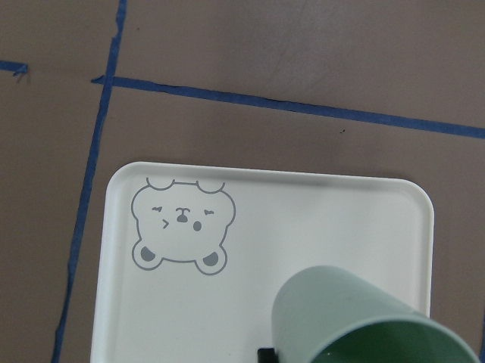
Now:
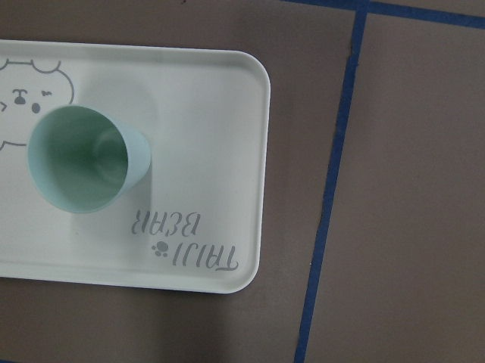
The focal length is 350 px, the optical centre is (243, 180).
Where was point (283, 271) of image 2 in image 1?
out of view
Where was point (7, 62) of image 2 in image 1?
[173, 182]
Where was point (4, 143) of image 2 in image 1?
[163, 259]
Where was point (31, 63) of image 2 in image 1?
[196, 183]
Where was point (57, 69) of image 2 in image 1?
[221, 190]
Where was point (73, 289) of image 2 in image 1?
out of view
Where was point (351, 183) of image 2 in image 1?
out of view
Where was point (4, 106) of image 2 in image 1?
[166, 223]
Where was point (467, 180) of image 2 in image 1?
out of view
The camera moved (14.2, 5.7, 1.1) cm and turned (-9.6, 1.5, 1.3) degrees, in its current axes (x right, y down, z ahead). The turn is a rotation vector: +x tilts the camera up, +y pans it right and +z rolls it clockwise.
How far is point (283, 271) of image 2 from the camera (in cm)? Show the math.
Same point in image 1: out of view, so can't triangulate
Estimated depth ≈ 33.9 cm
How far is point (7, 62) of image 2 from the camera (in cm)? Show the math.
Same point in image 1: (173, 182)
Lens distortion: small
Without the rotation = (173, 182) rotated by (9.6, -1.5, -1.3) degrees = (162, 124)
Disparity in x = 162 − 7 = 155 px
Pixels from centre = 162 − 243 = -81 px
Depth = (focal length × move right − pixels from centre × move ahead) / disparity = (350 × 14.2 − (-81) × 1.1) / 155 = (4970 − (-89.1)) / 155 = 5059.1 / 155 = 32.6 cm
